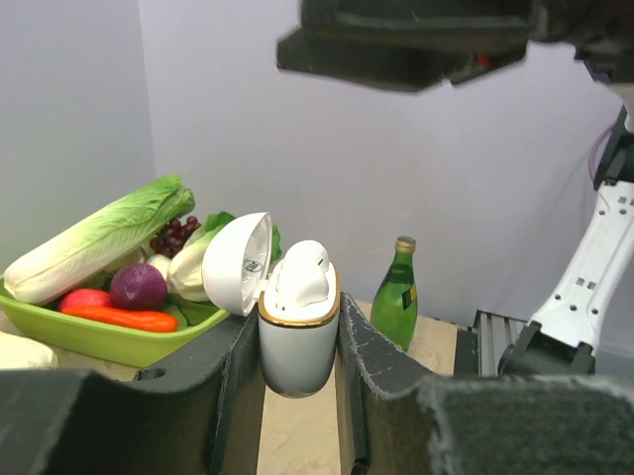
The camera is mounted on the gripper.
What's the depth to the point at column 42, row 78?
approximately 61.2 centimetres
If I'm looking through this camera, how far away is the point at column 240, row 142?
approximately 77.4 centimetres
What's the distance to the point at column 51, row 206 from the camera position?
approximately 66.1 centimetres
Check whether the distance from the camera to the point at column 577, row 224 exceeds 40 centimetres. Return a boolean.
true
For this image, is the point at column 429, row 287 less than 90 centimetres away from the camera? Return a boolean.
true
